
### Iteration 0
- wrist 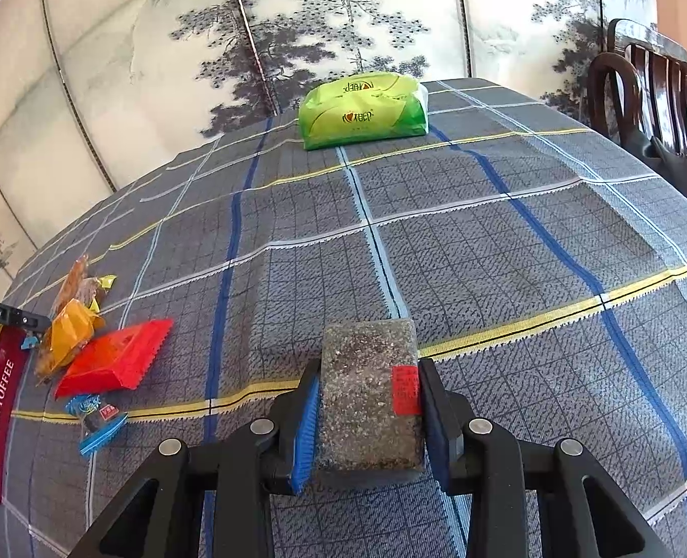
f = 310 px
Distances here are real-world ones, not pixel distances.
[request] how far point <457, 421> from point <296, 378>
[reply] Around 8.3cm.

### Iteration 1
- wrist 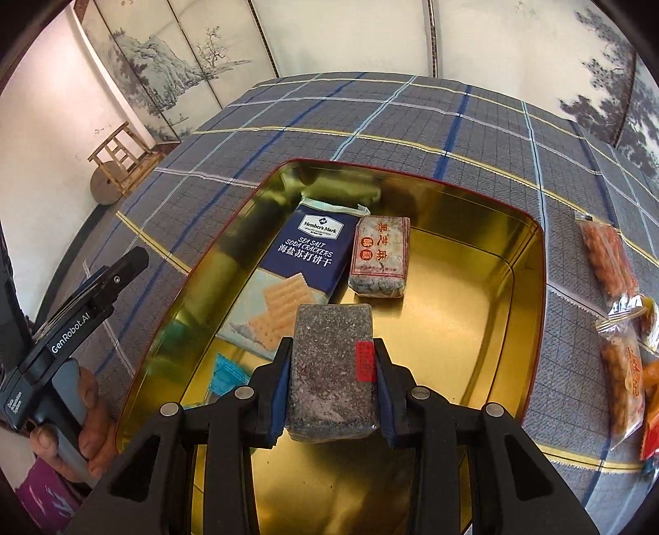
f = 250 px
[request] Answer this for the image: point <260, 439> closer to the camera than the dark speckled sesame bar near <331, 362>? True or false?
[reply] True.
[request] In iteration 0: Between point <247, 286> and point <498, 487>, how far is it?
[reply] Around 17.5cm.
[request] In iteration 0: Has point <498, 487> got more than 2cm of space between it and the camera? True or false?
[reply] True.

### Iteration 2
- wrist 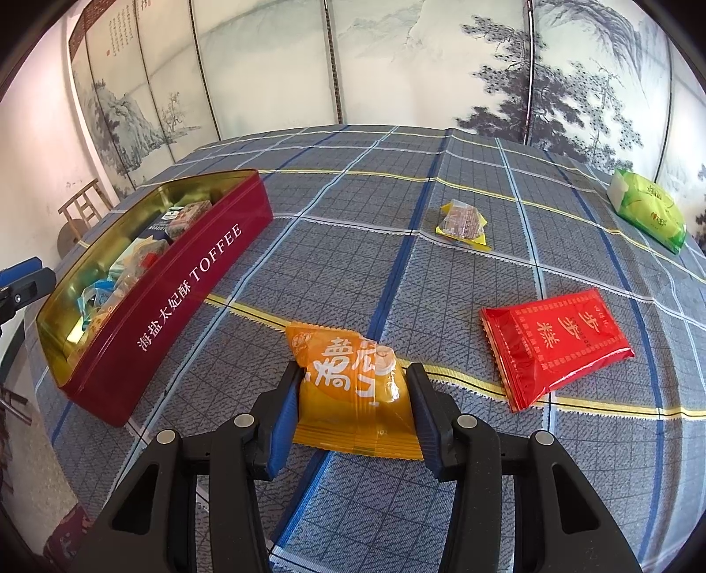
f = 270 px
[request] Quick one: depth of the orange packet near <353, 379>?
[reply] Around 9.5cm.
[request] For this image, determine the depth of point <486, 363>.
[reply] Around 12.8cm.
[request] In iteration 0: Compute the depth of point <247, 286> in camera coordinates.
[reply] Around 19.3cm.
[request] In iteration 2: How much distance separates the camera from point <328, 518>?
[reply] Around 8.6cm.
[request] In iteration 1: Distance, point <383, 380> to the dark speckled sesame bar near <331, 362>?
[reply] Around 2.4cm.
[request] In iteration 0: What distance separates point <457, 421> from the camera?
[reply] Around 7.7cm.
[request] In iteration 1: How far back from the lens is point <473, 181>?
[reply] Around 18.9cm.
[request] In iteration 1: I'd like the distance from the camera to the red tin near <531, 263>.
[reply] Around 10.7cm.
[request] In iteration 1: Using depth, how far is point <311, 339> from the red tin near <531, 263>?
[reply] Around 12.4cm.
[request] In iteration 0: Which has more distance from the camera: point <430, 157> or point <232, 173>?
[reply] Point <232, 173>.
